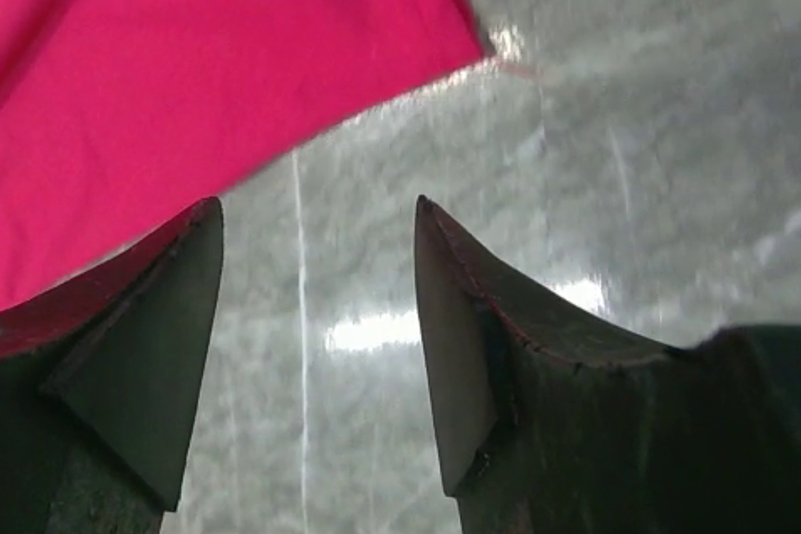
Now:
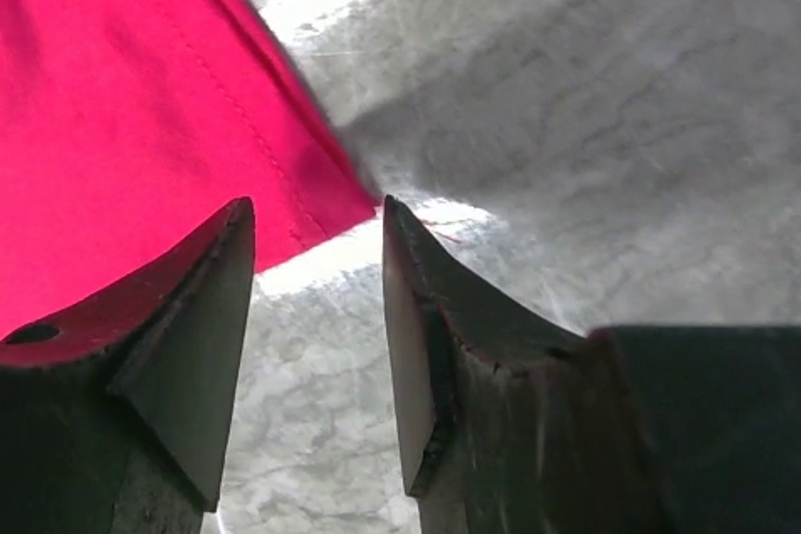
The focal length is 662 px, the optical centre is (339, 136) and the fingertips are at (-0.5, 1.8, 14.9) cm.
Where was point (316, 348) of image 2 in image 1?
[418, 181]
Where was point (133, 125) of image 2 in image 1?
out of view
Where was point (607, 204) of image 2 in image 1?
[664, 59]
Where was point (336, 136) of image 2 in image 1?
out of view
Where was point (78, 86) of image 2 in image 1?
out of view
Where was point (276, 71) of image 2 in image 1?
out of view
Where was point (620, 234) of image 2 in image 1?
[672, 85]
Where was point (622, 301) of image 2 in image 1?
[669, 143]
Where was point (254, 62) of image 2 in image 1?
out of view
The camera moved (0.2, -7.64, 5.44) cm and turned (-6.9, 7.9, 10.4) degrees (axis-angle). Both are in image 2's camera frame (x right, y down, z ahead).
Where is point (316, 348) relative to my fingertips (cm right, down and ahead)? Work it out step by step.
Match in image 1: (418, 181)
Lens distortion: small
With the camera's turn undone = (418, 181) rotated by (6.9, -7.9, -10.4) degrees = (326, 95)
Shift in y = 95 - 348 = -253 px
Pixels from centre = 95 - 136 = -41 px
Depth = (focal length * move down - pixels from centre * move ahead) / shift = (662 * (-7.64) - (-41) * 5.44) / (-253) = (-5057.68 - (-223.04)) / (-253) = -4834.64 / (-253) = 19.1 cm
Right of the camera = (x - centre x) * depth / focal length = (316 - 339) * 19.1 / 662 = -0.7 cm
Down from the camera = (y - centre y) * depth / focal length = (348 - 136) * 19.1 / 662 = 6.1 cm
Offset = (right, down, depth) - fingertips = (-0.7, 6.1, 19.1) - (-0.5, 1.8, 14.9) = (-0.2, 4.3, 4.2) cm
Between the fingers? no
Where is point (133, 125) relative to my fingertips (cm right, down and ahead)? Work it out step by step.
Match in image 1: out of view, so can't triangulate
Estimated depth: about 17.9 cm
Right of the camera = (x - centre x) * depth / focal length = (133 - 339) * 17.9 / 662 = -5.6 cm
Down from the camera = (y - centre y) * depth / focal length = (125 - 136) * 17.9 / 662 = -0.3 cm
Offset = (right, down, depth) - fingertips = (-5.6, -0.3, 17.9) - (-0.5, 1.8, 14.9) = (-5.1, -2.1, 3.0) cm
Between the fingers? no
